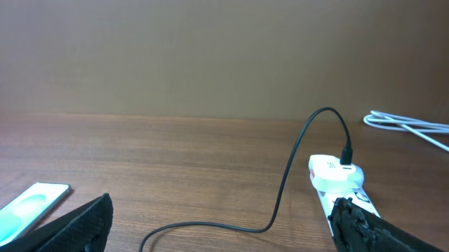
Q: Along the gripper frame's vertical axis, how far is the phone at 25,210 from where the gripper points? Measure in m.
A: 0.184 down
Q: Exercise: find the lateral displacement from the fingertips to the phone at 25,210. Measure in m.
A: 0.294 to the left
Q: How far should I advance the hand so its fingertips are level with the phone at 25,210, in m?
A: 0.179
